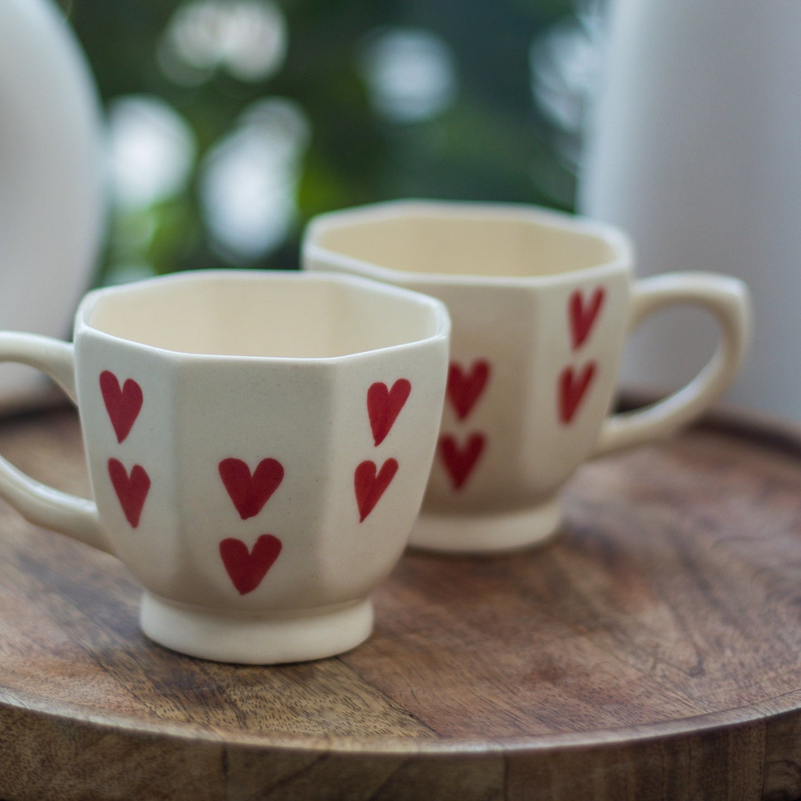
The estimate for the length of the mug rim at 265,277 is nine centimetres.
The estimate for the length of the mug base at 256,631 is five centimetres.
The photo places the mug base at 256,631 at a depth of forty-two centimetres.
